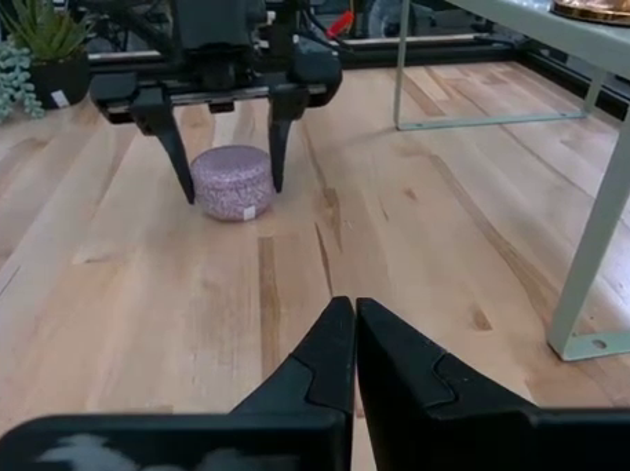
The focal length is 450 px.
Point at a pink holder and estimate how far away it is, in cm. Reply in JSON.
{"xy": [232, 182], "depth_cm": 32.5}
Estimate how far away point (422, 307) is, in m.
0.269
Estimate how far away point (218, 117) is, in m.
0.527
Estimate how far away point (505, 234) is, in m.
0.327
